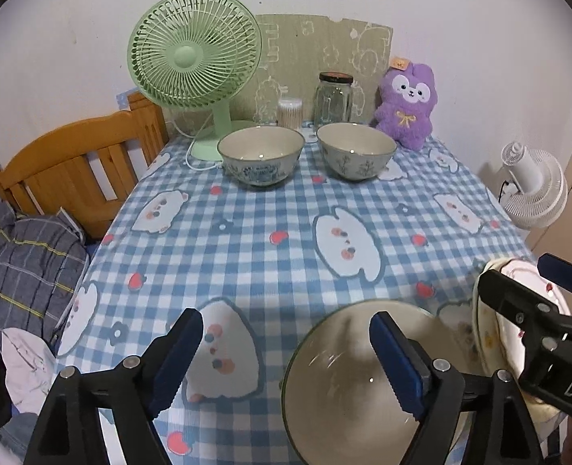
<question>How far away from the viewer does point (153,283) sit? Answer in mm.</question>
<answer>250 mm</answer>
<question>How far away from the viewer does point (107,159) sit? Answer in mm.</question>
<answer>560 mm</answer>
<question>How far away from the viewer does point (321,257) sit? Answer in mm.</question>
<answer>279 mm</answer>
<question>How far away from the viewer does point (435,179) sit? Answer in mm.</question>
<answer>407 mm</answer>
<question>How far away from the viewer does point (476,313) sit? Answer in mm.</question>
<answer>177 mm</answer>
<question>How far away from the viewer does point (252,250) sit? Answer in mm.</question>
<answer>286 mm</answer>
